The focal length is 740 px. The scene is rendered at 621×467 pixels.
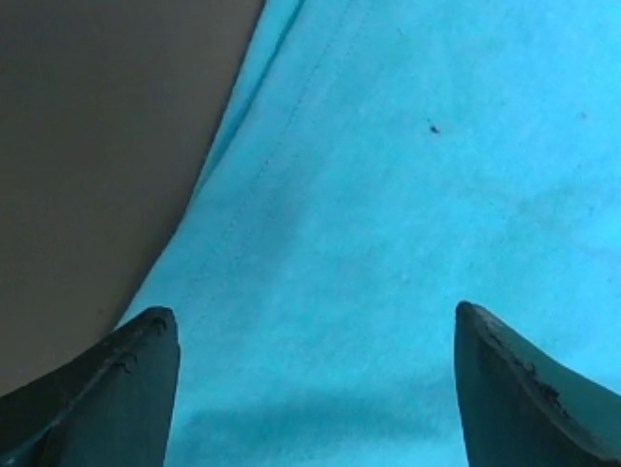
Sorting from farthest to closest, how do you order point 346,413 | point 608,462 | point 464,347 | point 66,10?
1. point 346,413
2. point 66,10
3. point 464,347
4. point 608,462

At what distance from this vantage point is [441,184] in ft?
0.669

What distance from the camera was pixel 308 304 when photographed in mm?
193

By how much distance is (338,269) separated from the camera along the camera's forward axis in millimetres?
195

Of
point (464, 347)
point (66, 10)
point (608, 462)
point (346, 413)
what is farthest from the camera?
point (346, 413)

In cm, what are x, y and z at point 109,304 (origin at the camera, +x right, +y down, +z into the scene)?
(-5.1, 1.8, 18.4)

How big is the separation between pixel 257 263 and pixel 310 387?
3.6cm

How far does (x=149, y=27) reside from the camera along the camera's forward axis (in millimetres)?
184

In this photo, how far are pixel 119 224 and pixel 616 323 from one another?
0.152m

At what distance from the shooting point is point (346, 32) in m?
0.193

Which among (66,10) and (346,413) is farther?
(346,413)

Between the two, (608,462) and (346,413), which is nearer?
(608,462)

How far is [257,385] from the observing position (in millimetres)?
190

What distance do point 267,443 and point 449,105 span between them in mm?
104

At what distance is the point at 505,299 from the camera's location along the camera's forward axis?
0.212 m

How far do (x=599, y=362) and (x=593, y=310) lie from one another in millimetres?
17

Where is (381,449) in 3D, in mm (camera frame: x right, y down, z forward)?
(20, 59, 202)

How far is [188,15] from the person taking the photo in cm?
18.6

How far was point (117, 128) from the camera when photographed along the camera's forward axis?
0.183 meters

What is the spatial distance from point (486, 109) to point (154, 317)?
0.391 feet

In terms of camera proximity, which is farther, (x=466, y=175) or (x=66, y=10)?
(x=466, y=175)

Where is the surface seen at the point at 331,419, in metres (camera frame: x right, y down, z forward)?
(0.005, 0.050, 0.196)

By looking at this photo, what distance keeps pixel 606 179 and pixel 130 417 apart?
16.9 cm
